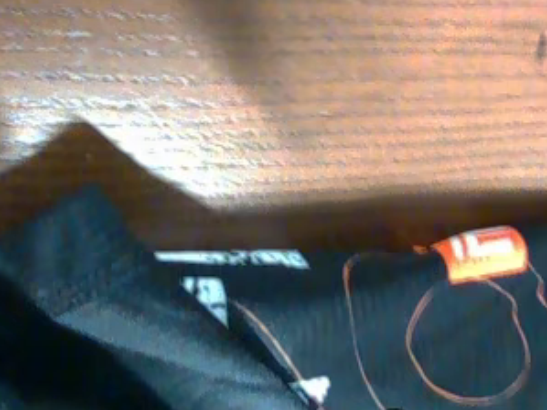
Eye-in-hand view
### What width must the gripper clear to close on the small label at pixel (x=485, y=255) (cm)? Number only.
1.2

